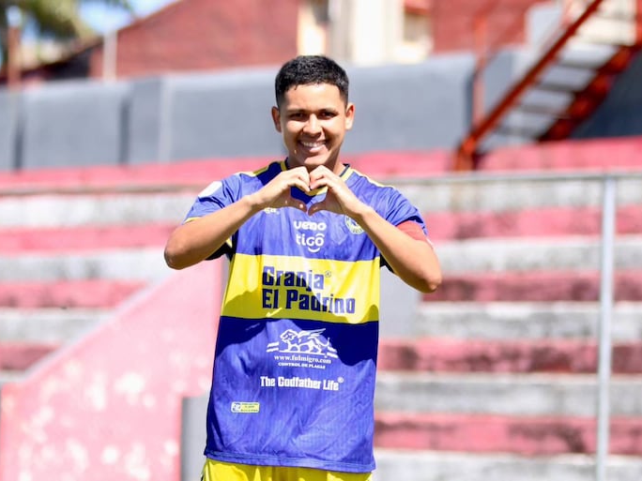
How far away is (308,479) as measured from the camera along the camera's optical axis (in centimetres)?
674

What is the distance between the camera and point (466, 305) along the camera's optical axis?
55.0 feet

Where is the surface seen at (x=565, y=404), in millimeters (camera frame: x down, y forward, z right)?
(1001, 14584, 1490)

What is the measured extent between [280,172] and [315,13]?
41.9 metres

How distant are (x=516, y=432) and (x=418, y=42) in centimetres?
4110

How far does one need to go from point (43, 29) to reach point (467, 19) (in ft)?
137

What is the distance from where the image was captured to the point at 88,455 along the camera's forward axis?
1328 cm

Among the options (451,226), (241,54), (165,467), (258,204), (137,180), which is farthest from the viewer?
(241,54)

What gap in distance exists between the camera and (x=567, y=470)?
534 inches

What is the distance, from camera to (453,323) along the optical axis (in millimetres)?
16207

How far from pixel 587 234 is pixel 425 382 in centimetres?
319

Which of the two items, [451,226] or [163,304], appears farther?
[451,226]

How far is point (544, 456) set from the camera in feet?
46.3

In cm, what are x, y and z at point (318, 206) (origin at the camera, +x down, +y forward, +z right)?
(-9, 669, -1)

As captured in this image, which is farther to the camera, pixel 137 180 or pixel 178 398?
pixel 137 180

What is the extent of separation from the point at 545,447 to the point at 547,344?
1.20 metres

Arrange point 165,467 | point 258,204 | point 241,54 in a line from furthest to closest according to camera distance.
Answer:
point 241,54
point 165,467
point 258,204

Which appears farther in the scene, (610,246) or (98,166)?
(98,166)

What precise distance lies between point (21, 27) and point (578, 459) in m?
59.3

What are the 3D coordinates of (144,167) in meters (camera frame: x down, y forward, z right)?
(-0.86, 28.01, -2.07)

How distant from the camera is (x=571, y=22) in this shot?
23228 millimetres

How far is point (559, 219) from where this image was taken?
18.0m

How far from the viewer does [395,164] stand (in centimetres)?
2458
